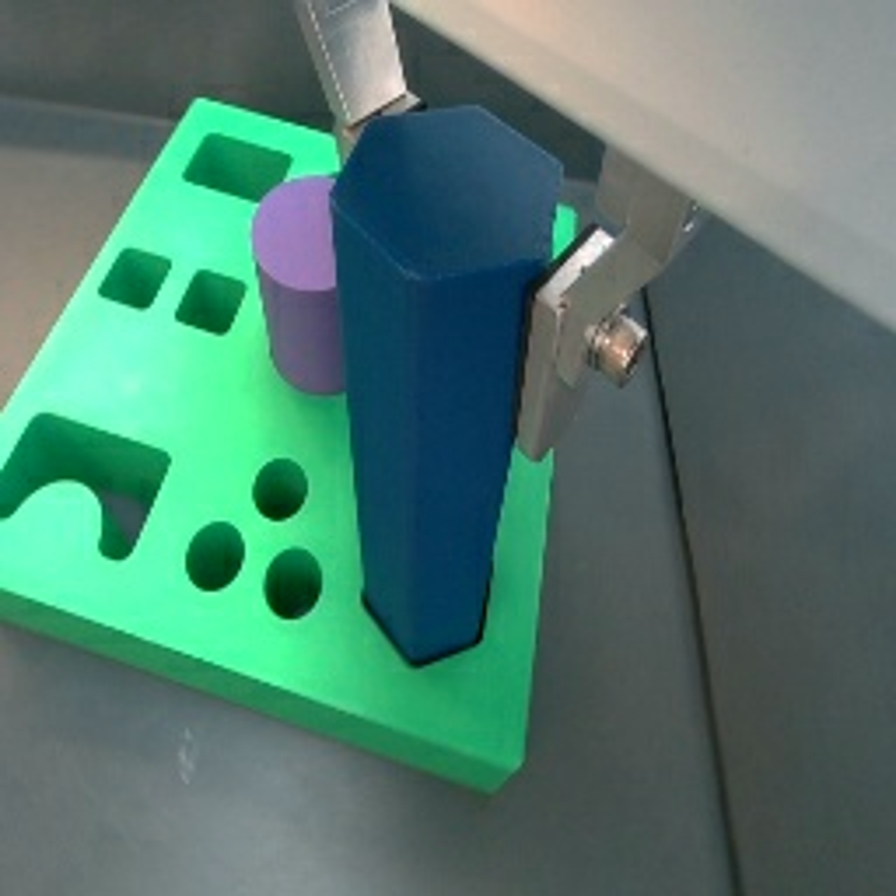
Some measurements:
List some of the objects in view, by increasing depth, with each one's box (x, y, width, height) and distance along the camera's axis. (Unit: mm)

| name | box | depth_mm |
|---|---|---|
| purple cylinder | [252, 175, 91, 221] | 215 |
| green board with holes | [0, 102, 550, 689] | 215 |

